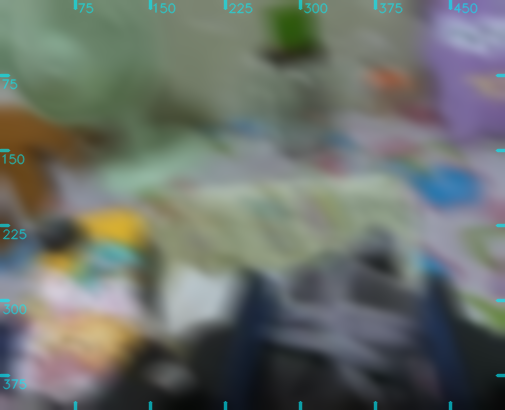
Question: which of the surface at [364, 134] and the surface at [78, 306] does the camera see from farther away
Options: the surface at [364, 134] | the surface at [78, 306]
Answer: the surface at [364, 134]

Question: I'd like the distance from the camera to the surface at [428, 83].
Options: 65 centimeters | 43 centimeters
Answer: 65 centimeters

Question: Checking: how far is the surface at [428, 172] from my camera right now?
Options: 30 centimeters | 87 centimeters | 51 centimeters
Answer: 51 centimeters

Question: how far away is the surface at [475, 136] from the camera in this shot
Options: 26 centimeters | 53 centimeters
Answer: 53 centimeters

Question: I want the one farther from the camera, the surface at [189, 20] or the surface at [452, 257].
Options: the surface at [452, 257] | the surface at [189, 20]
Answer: the surface at [189, 20]

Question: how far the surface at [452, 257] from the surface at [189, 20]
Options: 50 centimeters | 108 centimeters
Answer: 50 centimeters

